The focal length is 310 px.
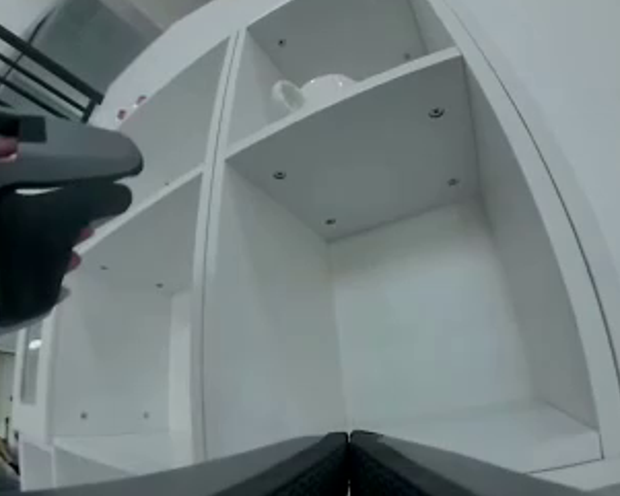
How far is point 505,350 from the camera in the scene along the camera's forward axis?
327 mm

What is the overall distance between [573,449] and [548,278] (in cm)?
10.5

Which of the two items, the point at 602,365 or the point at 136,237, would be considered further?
the point at 136,237

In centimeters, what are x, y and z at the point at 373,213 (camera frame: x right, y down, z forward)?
(9.3, -5.2, 44.9)

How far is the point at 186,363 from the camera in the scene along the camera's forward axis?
61.3cm

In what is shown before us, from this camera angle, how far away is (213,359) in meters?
0.25

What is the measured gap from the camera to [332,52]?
20.50 inches

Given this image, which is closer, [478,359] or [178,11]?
[478,359]

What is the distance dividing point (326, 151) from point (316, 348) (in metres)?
0.24

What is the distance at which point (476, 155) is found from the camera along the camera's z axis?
0.34 metres

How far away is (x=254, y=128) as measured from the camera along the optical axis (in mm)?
413

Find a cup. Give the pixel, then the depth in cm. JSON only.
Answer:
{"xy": [324, 87], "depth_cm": 34.7}

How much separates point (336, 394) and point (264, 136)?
334mm

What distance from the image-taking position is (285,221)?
0.42m

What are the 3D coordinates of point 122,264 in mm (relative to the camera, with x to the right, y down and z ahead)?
(-352, 26, 552)

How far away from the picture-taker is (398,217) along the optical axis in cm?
46.0

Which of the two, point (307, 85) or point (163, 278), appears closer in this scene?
point (307, 85)

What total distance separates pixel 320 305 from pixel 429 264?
0.17 m
